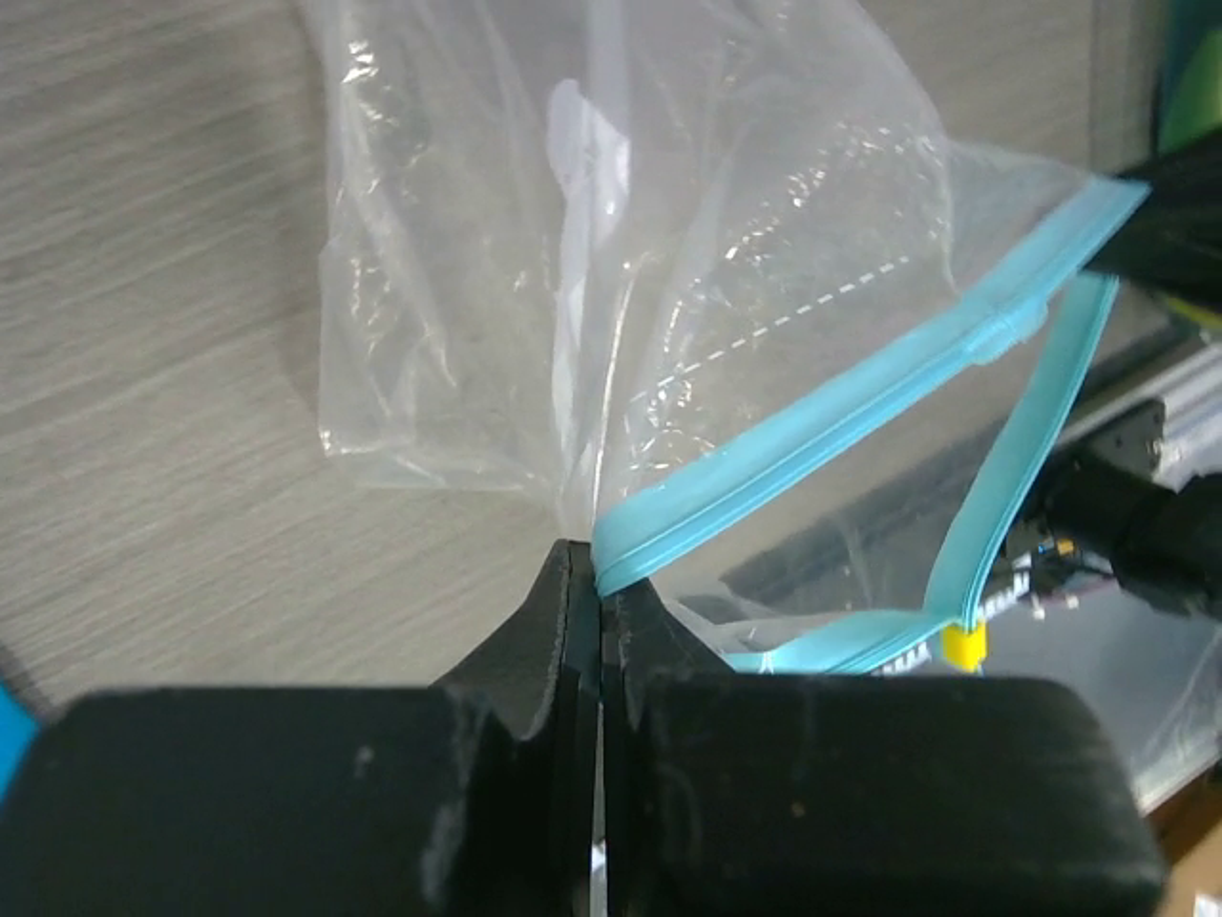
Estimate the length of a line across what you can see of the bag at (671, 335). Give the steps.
True span ≈ 27.5 cm
Opposite edges: (323, 335), (1096, 335)
Span in pixels = 1096 − 323 = 773 px
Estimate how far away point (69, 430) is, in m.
0.274
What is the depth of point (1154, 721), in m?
0.770
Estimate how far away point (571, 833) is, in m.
0.065
